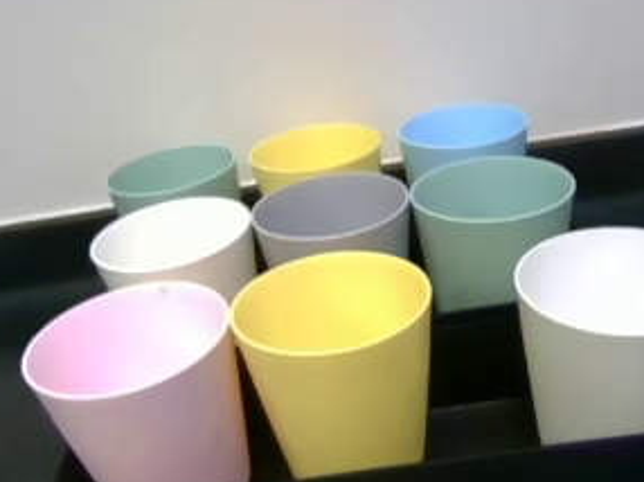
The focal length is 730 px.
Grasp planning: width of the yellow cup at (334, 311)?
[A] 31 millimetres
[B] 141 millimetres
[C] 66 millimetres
[C] 66 millimetres
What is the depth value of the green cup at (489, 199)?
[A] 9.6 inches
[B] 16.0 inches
[B] 16.0 inches
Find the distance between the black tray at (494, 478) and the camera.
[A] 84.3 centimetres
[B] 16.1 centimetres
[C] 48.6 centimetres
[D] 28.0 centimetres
[D] 28.0 centimetres
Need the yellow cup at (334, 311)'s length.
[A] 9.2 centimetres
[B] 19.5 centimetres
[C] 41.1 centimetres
[A] 9.2 centimetres
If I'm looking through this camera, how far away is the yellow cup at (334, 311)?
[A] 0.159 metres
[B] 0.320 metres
[B] 0.320 metres
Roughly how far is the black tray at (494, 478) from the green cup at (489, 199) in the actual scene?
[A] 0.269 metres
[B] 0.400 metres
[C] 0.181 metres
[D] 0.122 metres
[C] 0.181 metres
